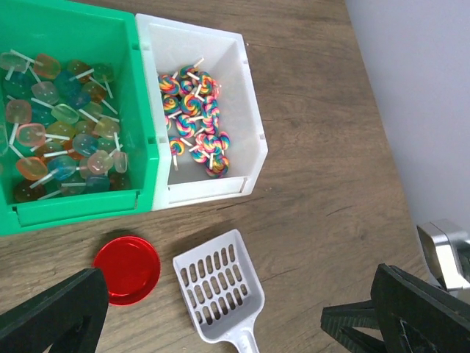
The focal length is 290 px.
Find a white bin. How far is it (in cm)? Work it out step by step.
Location: (172, 44)
Opposite edges: (196, 26), (212, 200)
Size in the image = √((212 - 196)² + (200 - 26)²) = 175 px
Physical size ≈ 18.6 cm
Depth = focal length · physical size / size in the image = 290 · 18.6 / 175 = 30.8 cm
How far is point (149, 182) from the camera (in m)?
0.26
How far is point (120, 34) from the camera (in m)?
0.27
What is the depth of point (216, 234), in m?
0.35
